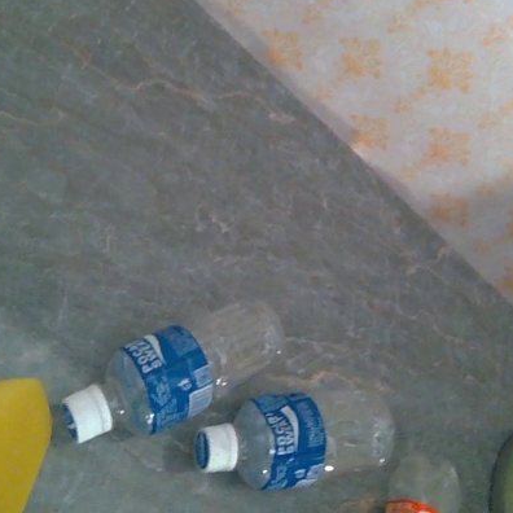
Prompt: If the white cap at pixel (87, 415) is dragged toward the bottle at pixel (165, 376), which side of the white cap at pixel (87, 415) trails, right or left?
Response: left

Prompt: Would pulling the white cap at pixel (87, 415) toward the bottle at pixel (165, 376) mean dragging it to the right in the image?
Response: yes

